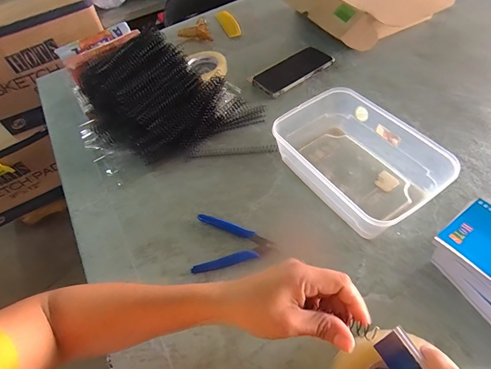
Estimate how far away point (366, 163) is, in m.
0.43
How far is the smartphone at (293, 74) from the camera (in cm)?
64.8
